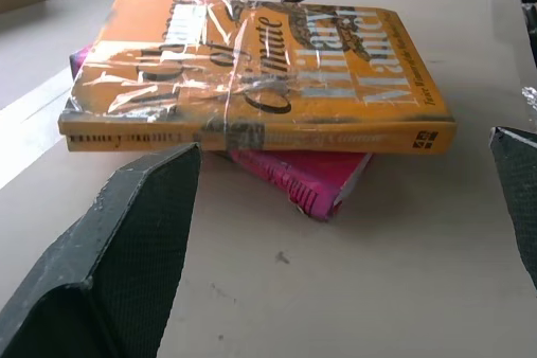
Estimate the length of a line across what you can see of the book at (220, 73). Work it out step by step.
Actual span ≈ 22.6 cm
Edge pixels: (80, 72), (428, 75)
Apparent span = √((428 - 80)² + (75 - 72)²) = 348 px
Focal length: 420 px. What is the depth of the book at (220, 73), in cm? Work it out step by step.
Distance = focal length · actual span / apparent span = 420 · 22.6 / 348 = 27.3 cm
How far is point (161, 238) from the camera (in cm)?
7.7
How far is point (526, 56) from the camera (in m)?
0.465
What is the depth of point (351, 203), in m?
0.264
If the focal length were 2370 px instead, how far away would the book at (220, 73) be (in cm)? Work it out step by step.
Distance = focal length · actual span / apparent span = 2370 · 22.6 / 348 = 153.9 cm
